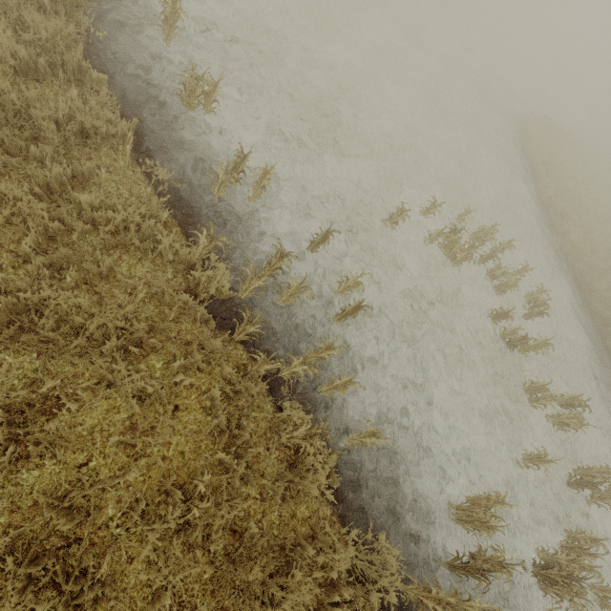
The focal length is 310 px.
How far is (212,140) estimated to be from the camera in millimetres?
5312

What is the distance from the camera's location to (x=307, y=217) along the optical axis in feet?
19.3

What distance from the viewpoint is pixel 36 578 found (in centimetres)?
234

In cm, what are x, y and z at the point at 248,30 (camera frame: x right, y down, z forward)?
(-140, -679, 753)

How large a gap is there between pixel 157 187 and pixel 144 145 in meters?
0.75

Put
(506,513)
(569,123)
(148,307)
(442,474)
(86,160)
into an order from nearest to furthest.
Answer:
(148,307) < (86,160) < (442,474) < (506,513) < (569,123)

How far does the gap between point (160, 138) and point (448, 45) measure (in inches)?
811

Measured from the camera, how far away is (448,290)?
299 inches

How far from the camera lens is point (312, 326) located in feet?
15.9

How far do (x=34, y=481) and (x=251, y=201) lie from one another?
174 inches

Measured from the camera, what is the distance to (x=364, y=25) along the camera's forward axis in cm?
1220

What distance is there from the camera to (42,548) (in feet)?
8.14

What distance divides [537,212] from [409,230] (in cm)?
911

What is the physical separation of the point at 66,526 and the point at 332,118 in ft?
29.7

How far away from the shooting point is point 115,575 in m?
2.63

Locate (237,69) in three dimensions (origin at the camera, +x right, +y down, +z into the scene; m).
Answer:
(-1.48, -5.11, 6.61)

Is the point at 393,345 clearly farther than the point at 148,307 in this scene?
Yes

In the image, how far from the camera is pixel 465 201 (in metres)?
10.2

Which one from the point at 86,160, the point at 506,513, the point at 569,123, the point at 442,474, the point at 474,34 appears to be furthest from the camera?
the point at 569,123

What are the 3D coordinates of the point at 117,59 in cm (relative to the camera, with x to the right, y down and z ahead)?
(-298, -391, 486)

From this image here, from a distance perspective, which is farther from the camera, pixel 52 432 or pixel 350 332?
pixel 350 332

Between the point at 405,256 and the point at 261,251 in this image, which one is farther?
the point at 405,256
